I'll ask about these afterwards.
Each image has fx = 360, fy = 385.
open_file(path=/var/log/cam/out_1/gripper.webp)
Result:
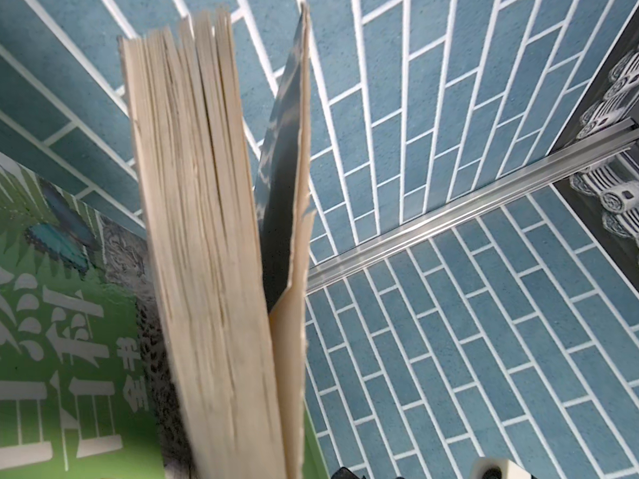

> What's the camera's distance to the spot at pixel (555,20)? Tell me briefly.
Around 45.8 centimeters.
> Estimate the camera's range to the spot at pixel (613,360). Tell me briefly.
Roughly 60.0 centimeters.
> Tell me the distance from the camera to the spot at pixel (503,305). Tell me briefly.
65.9 centimeters, roughly.
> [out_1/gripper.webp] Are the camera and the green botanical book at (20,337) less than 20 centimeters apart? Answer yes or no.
Yes.
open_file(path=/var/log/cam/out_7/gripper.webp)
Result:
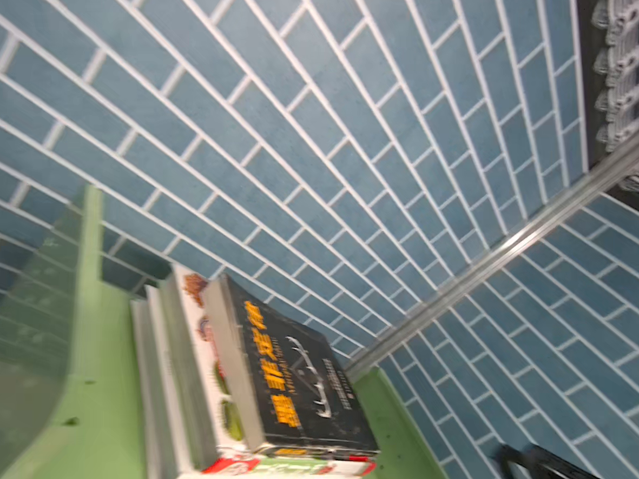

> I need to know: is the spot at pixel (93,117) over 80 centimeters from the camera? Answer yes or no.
No.
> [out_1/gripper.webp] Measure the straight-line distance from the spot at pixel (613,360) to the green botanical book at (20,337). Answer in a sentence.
I'd say 72.6 centimeters.
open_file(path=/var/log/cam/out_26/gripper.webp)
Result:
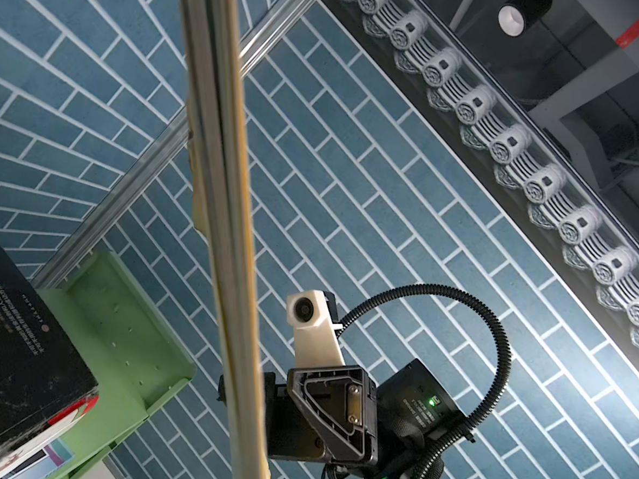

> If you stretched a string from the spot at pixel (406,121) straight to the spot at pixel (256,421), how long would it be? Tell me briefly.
67.4 centimeters
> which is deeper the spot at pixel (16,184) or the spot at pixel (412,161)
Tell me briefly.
Probably the spot at pixel (412,161).
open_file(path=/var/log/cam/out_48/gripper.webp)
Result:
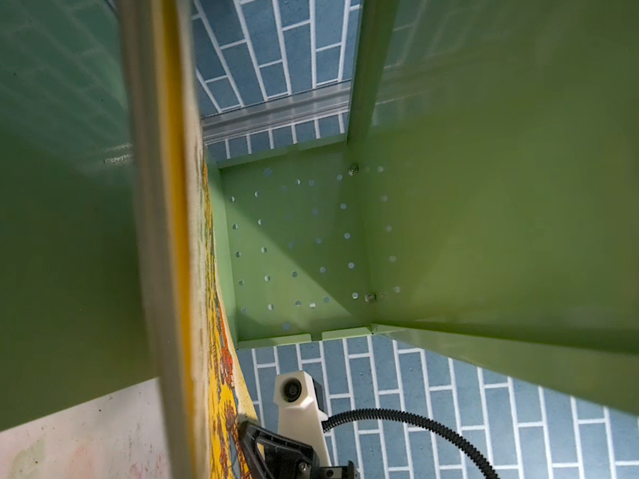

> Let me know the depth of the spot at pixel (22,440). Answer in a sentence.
It's 20.8 centimeters away.
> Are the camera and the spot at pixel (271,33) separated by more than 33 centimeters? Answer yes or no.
Yes.
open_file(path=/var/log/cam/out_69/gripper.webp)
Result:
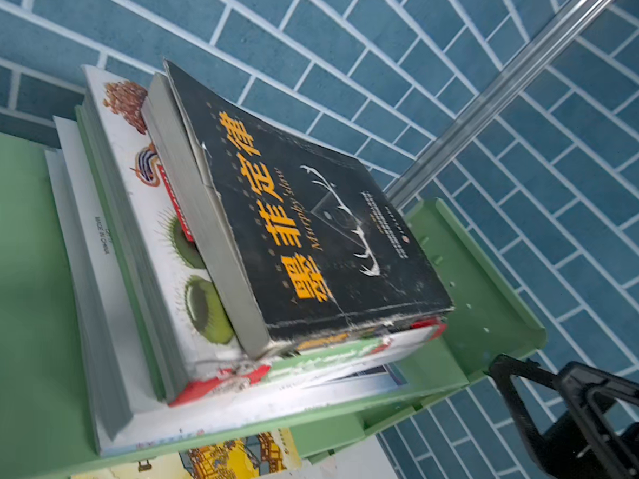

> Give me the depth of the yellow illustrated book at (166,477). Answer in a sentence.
It's about 26.7 centimeters away.
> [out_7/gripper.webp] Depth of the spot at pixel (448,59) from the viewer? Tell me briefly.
Close to 54.2 centimeters.
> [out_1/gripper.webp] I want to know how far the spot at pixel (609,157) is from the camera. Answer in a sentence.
The depth is 72.2 centimeters.
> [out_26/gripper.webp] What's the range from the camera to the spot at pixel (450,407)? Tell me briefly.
Estimated at 32.2 centimeters.
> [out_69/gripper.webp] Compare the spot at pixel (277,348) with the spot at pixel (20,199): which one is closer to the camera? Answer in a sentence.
The spot at pixel (277,348) is in front.
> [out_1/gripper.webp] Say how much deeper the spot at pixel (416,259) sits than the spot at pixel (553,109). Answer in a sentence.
It's 11.6 centimeters farther away.
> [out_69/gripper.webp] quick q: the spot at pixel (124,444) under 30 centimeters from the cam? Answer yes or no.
Yes.
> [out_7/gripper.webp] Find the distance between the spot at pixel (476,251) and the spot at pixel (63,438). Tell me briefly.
Around 83.4 centimeters, point to point.
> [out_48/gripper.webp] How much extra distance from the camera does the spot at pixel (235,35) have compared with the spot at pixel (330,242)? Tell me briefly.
By about 8.3 centimeters.
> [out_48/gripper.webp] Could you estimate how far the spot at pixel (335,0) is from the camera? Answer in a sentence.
It's 48.1 centimeters away.
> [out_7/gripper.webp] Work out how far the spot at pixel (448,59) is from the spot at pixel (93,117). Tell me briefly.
roughly 43.8 centimeters
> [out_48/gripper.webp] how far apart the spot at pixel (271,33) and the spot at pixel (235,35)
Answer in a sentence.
My estimate is 4.7 centimeters.
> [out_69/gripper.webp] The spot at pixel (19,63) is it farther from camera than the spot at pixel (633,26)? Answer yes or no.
No.
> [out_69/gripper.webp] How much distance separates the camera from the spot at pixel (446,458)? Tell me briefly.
69.8 centimeters.
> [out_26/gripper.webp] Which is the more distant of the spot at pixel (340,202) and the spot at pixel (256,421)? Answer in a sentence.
The spot at pixel (340,202) is further.
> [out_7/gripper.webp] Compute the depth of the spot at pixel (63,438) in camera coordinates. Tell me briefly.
Approximately 13.6 centimeters.
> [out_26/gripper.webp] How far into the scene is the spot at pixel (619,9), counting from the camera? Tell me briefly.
195.5 centimeters or so.
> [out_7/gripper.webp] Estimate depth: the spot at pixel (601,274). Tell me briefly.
Roughly 76.9 centimeters from the viewpoint.
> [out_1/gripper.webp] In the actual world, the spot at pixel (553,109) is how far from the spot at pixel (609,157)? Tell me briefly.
Roughly 19.3 centimeters.
